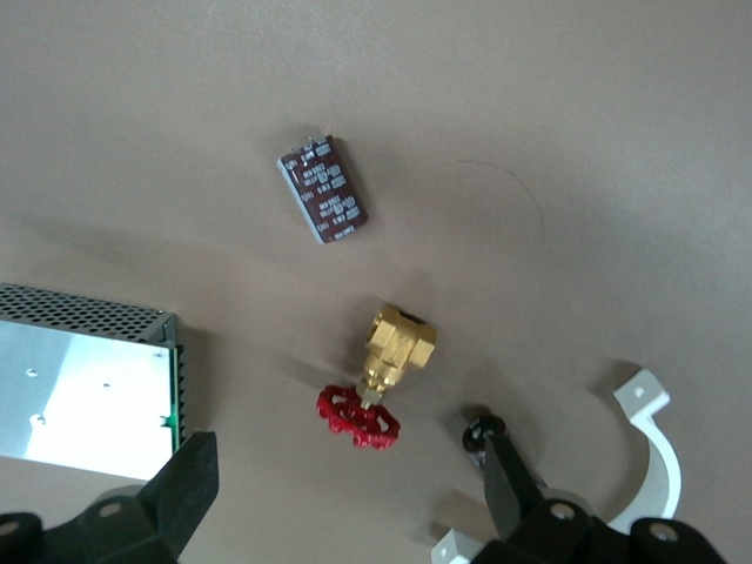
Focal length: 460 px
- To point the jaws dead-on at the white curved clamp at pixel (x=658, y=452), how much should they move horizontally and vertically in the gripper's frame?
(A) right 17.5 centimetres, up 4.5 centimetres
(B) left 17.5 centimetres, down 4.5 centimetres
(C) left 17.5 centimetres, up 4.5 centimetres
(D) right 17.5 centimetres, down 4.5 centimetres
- D
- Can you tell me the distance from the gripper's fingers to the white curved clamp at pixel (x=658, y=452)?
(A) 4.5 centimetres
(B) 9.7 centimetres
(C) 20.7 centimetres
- C
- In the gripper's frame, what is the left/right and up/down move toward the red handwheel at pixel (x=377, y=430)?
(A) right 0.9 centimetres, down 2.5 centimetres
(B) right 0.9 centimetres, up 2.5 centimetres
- A
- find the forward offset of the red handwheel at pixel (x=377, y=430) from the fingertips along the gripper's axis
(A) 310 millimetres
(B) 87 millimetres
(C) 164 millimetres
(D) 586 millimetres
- B
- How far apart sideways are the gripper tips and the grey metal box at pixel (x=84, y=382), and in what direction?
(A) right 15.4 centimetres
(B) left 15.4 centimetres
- B
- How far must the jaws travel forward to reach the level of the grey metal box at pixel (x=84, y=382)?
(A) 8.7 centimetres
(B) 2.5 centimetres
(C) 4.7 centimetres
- A
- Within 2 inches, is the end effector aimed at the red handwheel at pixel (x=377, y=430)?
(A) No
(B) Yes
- B
